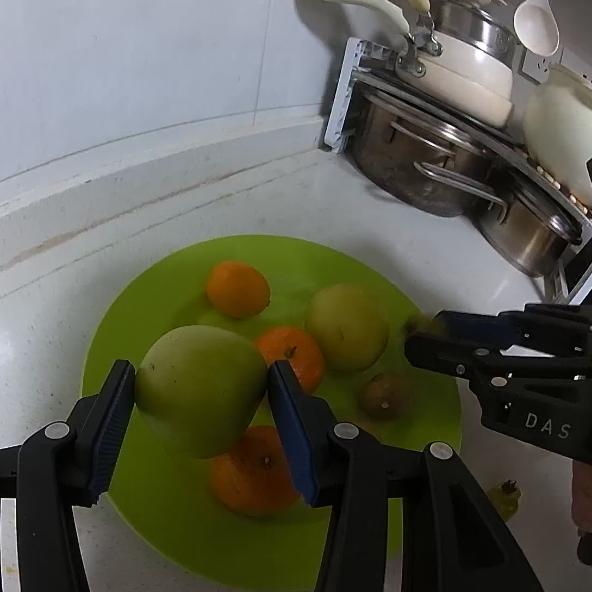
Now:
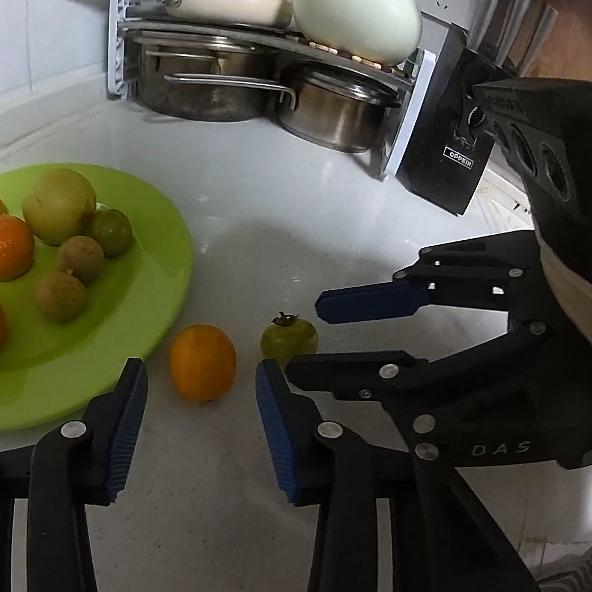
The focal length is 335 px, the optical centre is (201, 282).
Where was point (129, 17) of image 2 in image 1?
[361, 66]
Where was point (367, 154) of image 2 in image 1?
[541, 280]
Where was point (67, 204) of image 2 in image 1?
[373, 339]
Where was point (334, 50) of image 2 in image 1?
[558, 184]
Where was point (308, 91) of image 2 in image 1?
[517, 208]
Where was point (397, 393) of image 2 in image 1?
on the gripper
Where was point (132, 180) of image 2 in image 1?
[399, 298]
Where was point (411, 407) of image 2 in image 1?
on the gripper
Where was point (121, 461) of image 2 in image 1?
on the gripper
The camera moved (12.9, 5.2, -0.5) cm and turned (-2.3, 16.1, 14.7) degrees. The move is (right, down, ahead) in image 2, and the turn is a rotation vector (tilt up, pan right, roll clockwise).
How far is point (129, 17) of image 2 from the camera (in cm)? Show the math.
Match in image 1: (361, 66)
Lens distortion: too large to triangulate
Depth by eye ≈ 34.3 cm
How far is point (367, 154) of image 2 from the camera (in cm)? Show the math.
Match in image 1: (541, 280)
Lens distortion: too large to triangulate
Depth by eye ≈ 40.1 cm
